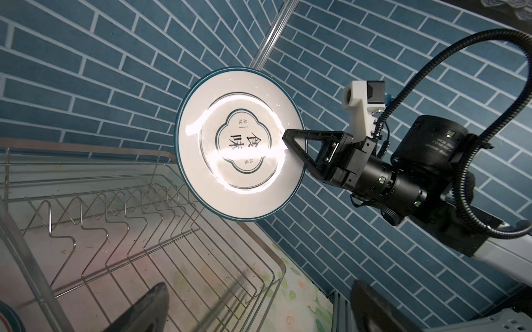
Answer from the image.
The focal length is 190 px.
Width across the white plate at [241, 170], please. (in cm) 13.9 cm
